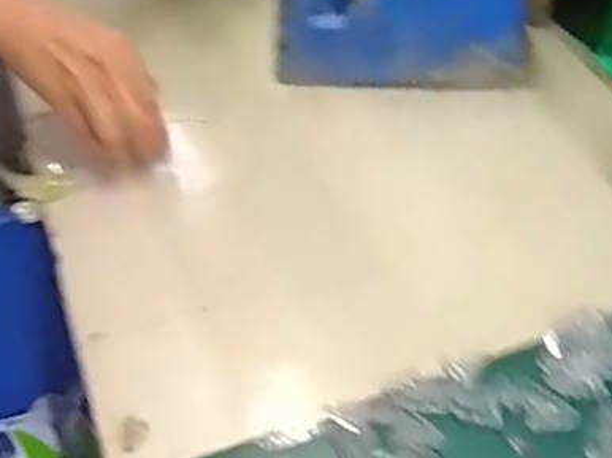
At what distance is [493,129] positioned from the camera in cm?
72.7

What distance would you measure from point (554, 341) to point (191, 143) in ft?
1.07

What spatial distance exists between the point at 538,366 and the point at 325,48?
1.056 feet

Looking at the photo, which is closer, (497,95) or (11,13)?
(11,13)

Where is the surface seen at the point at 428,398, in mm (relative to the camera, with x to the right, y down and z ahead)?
(71, 98, 531)

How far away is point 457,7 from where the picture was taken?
701mm

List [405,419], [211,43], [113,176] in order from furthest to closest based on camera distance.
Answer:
1. [211,43]
2. [113,176]
3. [405,419]

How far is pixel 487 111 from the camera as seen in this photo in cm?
73.5

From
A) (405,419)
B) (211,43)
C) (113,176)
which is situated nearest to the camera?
(405,419)

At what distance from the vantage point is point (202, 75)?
0.83m

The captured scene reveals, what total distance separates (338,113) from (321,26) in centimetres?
6.8

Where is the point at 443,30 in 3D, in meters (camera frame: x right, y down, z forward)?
(0.105, -0.152, 0.714)

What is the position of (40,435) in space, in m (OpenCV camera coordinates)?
(-0.238, 0.186, 0.858)

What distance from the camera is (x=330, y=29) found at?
28.74 inches

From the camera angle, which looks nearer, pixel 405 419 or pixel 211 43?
pixel 405 419

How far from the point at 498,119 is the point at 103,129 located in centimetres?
30.0

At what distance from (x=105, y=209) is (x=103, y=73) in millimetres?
96

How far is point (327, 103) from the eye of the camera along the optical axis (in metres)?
0.75

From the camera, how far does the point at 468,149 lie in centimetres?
71.8

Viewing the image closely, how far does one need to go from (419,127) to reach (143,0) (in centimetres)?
34.0

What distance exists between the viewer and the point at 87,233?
2.184 ft

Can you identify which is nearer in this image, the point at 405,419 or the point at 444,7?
the point at 405,419

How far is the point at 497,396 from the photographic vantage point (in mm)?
528
